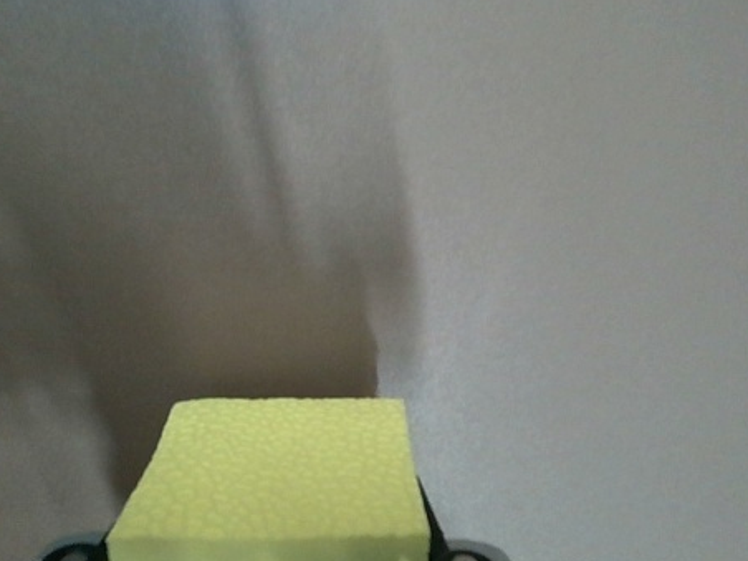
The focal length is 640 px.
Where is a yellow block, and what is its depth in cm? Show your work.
Position in the image: (267, 541)
Endpoints: (110, 536), (427, 536)
Size in the image = 427 − 110 = 317 px
True size ≈ 5.6 cm
Distance from the camera = focal length × true size ÷ size in the image = 640 × 5.6 ÷ 317 = 11.3 cm
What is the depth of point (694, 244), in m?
0.181
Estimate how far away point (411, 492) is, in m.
0.123
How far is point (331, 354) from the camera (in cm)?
17.6
